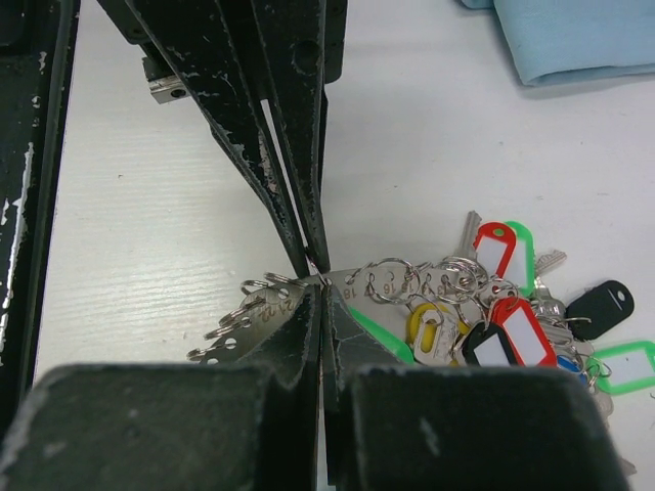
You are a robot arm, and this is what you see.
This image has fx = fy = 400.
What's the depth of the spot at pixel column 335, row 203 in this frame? The depth is 23.0cm.
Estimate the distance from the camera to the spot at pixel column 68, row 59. 25.1cm from the camera.
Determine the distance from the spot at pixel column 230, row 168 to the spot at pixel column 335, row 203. Close to 6.4cm.
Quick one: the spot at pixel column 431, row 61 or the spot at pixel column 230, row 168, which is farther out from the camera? The spot at pixel column 431, row 61, I'd say.
